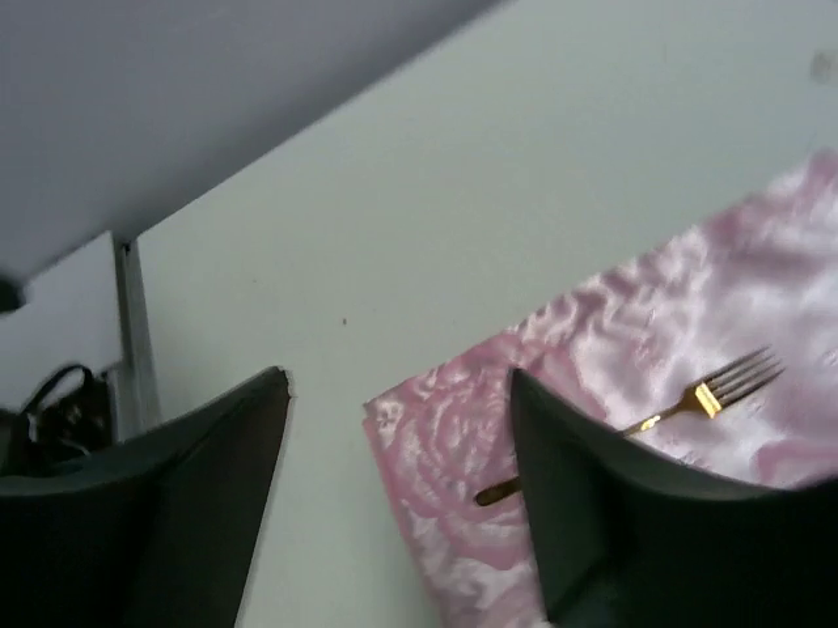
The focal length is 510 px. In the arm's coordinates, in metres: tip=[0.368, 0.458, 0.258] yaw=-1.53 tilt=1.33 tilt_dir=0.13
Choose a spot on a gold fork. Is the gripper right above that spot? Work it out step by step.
Gold fork: at (737, 380)
Going straight down, the gripper lands at: (526, 481)
Gap right in the image ~ 0.141 m
Gap up in the image ~ 0.058 m
Image right, in the arm's axes = (cos(yaw), sin(yaw)) = (cos(-1.53), sin(-1.53)) = (0.041, -0.999)
Image up, in the arm's axes = (-sin(yaw), cos(yaw)) = (0.999, 0.041)
Move = gap right * image right + gap up * image up = 0.141 * (0.041, -0.999) + 0.058 * (0.999, 0.041) = (0.064, -0.138) m
Goal = tip + move = (0.368, 0.458) + (0.064, -0.138) = (0.432, 0.320) m
Length of the move = sqrt(0.064**2 + (-0.138)**2) = 0.152 m
Lined up (within 0.02 m)? 0.152 >= 0.02, so no
